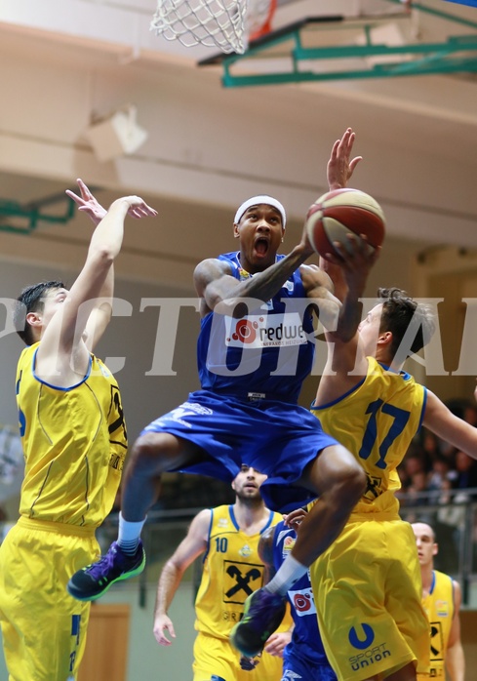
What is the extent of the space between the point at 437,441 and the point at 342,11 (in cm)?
749

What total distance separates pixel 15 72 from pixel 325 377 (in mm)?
13026

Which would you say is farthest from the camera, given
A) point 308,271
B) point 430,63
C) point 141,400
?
point 141,400

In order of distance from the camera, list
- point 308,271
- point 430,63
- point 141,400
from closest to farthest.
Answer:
point 308,271 < point 430,63 < point 141,400

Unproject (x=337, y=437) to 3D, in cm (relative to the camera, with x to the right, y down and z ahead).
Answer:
(52, 51, 1079)

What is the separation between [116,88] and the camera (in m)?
24.2

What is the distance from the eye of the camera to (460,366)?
3601 centimetres

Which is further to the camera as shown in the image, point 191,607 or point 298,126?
point 298,126

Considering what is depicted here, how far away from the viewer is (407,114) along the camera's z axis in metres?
26.3

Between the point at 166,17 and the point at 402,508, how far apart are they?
11.0m

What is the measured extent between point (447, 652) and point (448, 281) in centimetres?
1833

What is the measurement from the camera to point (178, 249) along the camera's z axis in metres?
28.7

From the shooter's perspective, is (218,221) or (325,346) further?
(218,221)

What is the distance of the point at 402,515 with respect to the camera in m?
23.6

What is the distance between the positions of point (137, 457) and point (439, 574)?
25.2 ft

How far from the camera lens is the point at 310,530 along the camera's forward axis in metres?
8.89

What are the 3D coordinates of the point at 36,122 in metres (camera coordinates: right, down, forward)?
(-2.29, -2.47, 23.36)

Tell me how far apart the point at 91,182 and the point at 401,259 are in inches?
361

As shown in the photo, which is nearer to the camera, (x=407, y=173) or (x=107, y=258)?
(x=107, y=258)

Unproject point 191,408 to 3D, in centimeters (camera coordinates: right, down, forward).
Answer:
(-22, 32, 959)

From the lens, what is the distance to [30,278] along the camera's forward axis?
25.9m

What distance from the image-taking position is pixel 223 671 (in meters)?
13.9

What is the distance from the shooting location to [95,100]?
24.0 meters
